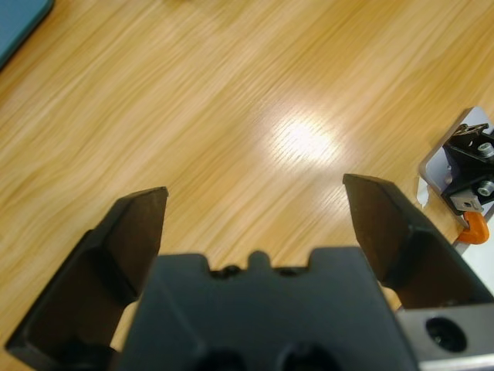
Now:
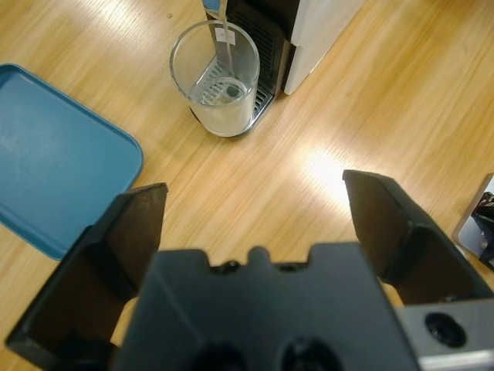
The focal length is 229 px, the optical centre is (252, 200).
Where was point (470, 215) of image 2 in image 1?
[441, 146]
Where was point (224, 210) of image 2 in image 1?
[162, 90]
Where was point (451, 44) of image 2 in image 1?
out of view
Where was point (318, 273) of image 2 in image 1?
on the gripper
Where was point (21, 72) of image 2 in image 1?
out of view
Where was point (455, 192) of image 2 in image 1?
[431, 121]
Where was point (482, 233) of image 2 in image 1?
[450, 167]
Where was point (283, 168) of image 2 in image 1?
[247, 49]
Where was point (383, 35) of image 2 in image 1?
out of view
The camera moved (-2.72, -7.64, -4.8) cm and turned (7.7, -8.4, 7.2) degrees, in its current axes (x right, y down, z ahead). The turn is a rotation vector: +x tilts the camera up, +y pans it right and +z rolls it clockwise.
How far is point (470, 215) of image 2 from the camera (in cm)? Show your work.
Match in image 1: (441, 146)
Lens distortion: small
With the camera's turn undone = (441, 146) rotated by (-7.7, 8.4, -7.2) degrees = (490, 144)
Parallax in y = 144 - 215 = -71 px
Pixels from centre = 144 - 200 = -56 px
Depth = (focal length * move down - pixels from centre * move ahead) / parallax = (229 * (-7.64) - (-56) * (-4.8)) / (-71) = (-1749.56 - 268.8) / (-71) = -2018.36 / (-71) = 28.4 cm
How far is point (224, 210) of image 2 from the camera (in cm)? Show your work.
Match in image 1: (162, 90)
Lens distortion: small
With the camera's turn undone = (162, 90) rotated by (-7.7, 8.4, -7.2) degrees = (192, 139)
Parallax in y = 139 - 210 = -71 px
Pixels from centre = 139 - 200 = -61 px
Depth = (focal length * move down - pixels from centre * move ahead) / parallax = (229 * (-7.64) - (-61) * (-4.8)) / (-71) = (-1749.56 - 292.8) / (-71) = -2042.36 / (-71) = 28.8 cm
